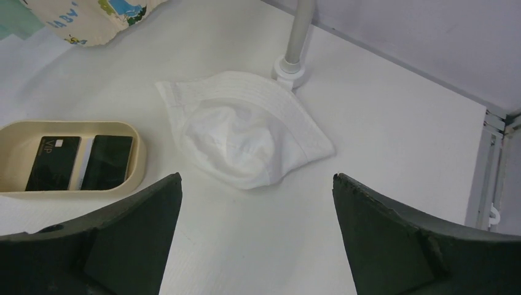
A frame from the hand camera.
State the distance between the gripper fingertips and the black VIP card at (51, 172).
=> Around 36.1 cm.
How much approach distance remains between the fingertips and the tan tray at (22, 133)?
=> Around 16.7 cm.
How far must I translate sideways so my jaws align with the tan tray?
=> Left by 33.0 cm.
